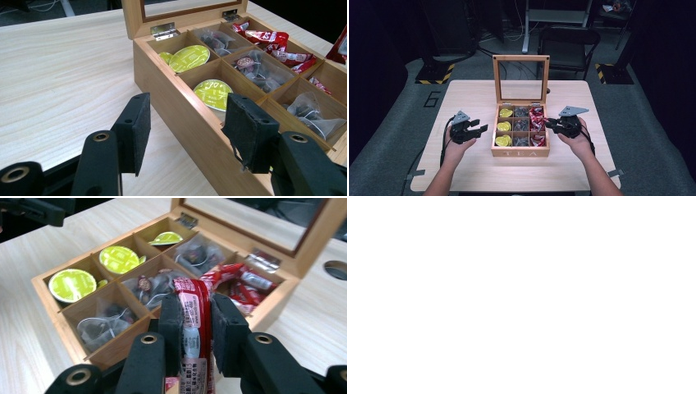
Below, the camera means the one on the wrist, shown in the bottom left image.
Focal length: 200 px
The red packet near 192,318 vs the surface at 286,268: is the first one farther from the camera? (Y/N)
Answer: N
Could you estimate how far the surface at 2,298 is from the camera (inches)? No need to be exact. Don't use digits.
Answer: thirteen inches
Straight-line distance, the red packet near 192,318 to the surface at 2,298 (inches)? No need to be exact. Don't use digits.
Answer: fifteen inches
